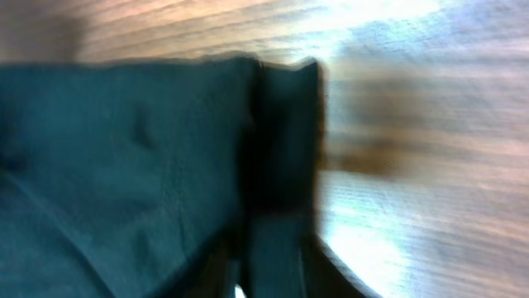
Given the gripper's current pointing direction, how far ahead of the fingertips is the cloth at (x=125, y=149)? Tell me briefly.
To be level with the cloth at (x=125, y=149), the gripper must still advance 6.2 centimeters.
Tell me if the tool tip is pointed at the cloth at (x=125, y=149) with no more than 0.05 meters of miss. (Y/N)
N
